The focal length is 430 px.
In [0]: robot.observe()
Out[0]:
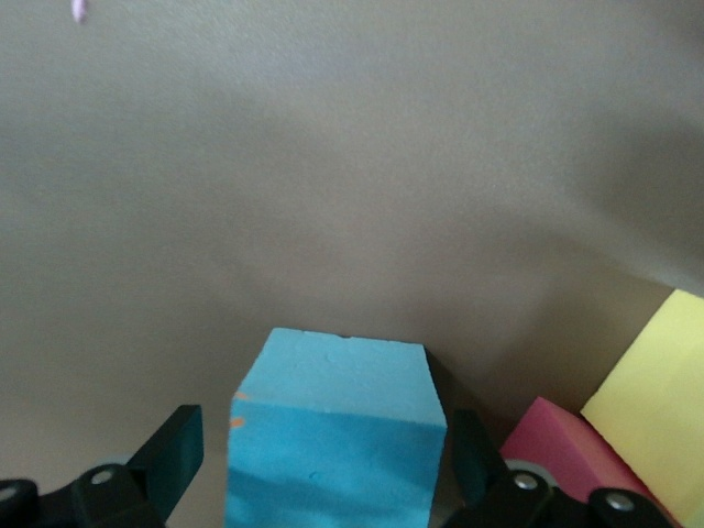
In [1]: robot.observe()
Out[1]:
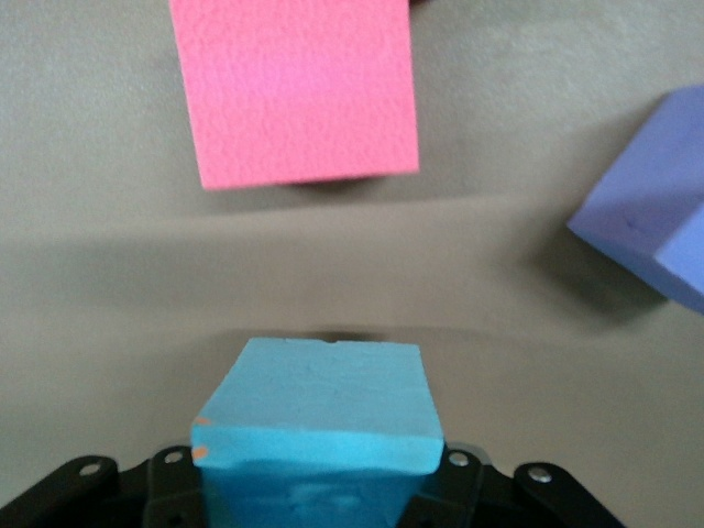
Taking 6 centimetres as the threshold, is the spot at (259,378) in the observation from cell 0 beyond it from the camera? Yep.
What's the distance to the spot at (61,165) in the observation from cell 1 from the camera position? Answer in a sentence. From the lens, the spot at (61,165) in the observation from cell 1 is about 17.1 centimetres away.
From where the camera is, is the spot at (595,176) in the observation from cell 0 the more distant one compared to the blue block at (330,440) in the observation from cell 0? Yep.
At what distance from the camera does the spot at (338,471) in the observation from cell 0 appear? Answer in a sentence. From where the picture was taken, the spot at (338,471) in the observation from cell 0 is about 12.3 centimetres away.
